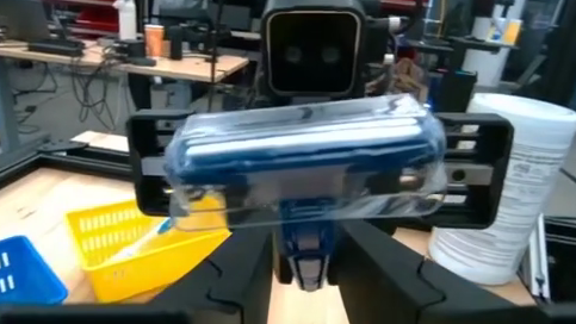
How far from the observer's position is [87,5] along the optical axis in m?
4.122

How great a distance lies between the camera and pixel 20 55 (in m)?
1.811

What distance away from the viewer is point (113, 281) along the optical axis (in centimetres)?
35.4

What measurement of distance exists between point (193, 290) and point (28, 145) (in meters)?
3.114

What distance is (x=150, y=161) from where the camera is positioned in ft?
0.626

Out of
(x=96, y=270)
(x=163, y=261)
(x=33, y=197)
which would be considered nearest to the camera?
(x=96, y=270)

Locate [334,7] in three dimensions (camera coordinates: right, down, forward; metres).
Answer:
(0.021, -0.071, 0.178)

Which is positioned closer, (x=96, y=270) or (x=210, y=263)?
(x=210, y=263)

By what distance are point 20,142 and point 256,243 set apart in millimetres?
3200

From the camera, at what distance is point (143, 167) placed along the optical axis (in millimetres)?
190

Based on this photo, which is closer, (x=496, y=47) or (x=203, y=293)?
(x=203, y=293)

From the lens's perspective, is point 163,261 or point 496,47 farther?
point 496,47

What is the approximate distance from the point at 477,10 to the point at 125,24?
2838mm

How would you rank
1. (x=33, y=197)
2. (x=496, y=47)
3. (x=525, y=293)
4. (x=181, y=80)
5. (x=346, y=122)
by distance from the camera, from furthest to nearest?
(x=496, y=47)
(x=181, y=80)
(x=33, y=197)
(x=525, y=293)
(x=346, y=122)

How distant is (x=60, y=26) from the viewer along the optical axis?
6.986 feet

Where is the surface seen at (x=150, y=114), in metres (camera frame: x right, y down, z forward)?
(-0.068, -0.023, 0.187)

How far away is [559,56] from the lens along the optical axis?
47.0 centimetres

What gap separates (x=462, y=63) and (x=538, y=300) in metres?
3.177

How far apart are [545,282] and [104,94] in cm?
335.2

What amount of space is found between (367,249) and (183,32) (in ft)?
7.242

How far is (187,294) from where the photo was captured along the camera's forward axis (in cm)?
6.1

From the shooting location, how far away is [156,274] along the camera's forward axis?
0.383m

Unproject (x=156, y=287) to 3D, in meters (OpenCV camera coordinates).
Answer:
(-0.137, 0.131, 0.393)
